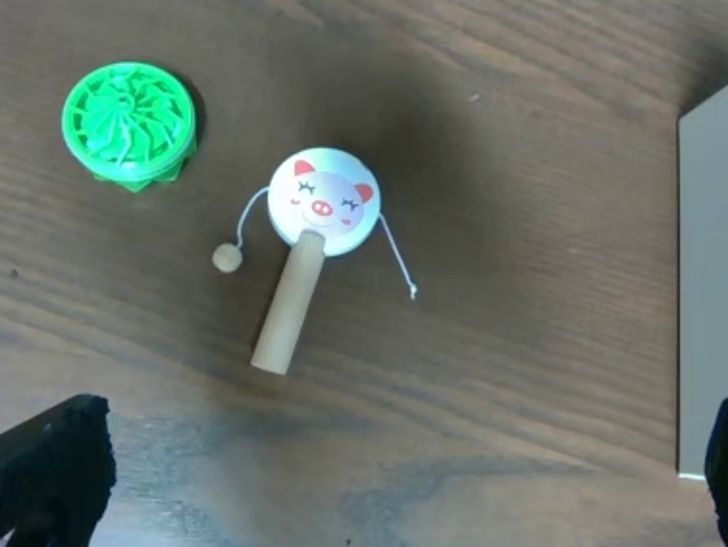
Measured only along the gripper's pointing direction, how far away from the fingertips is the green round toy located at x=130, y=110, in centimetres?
17.3
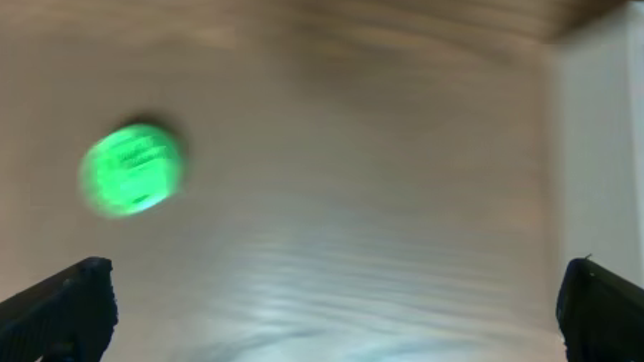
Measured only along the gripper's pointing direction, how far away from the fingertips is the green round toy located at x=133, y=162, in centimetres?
17.3
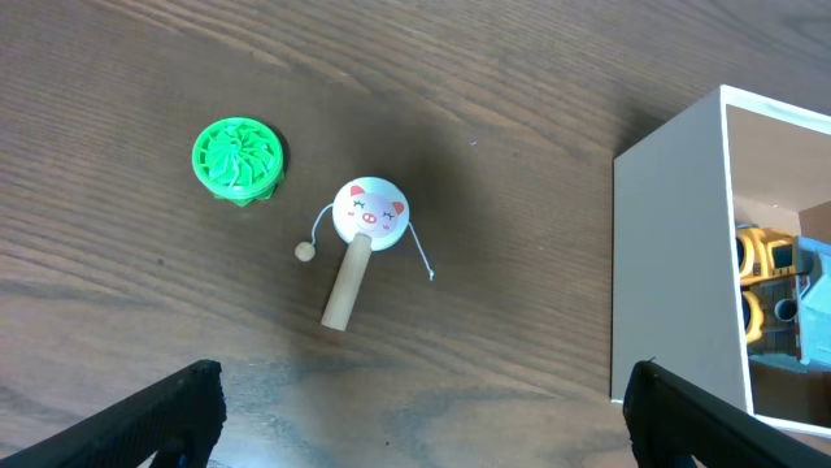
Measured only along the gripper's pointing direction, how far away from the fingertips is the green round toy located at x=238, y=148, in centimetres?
17.8
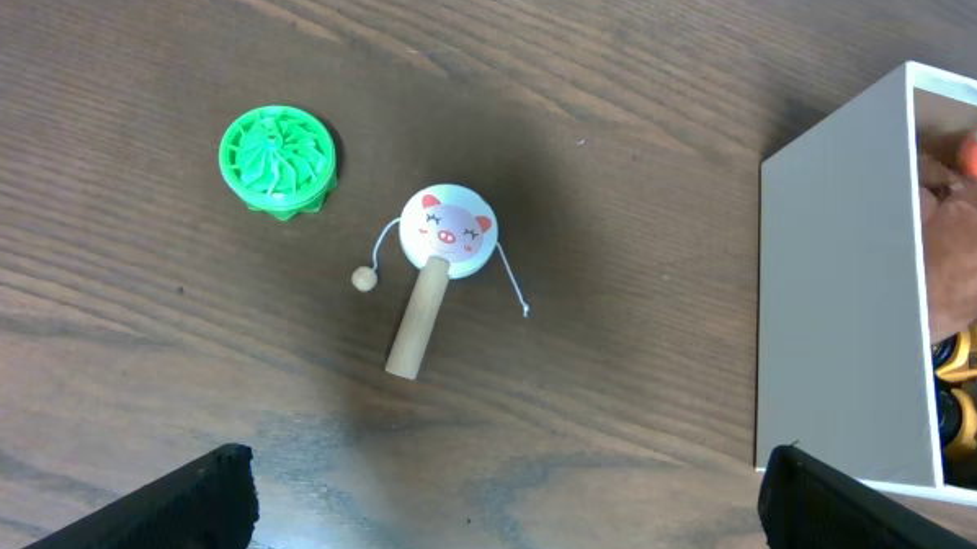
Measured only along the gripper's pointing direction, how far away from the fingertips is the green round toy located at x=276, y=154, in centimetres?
17.5
